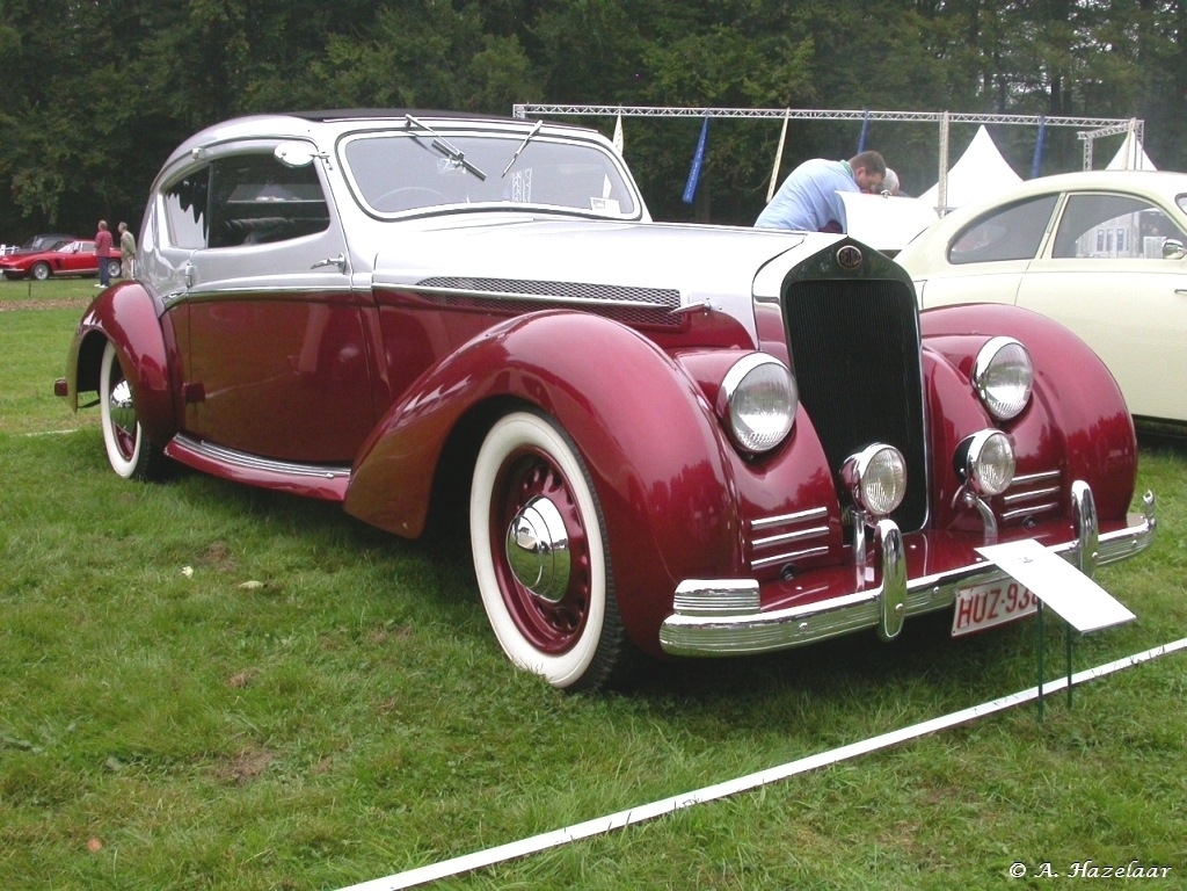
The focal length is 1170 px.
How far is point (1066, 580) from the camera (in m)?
2.867
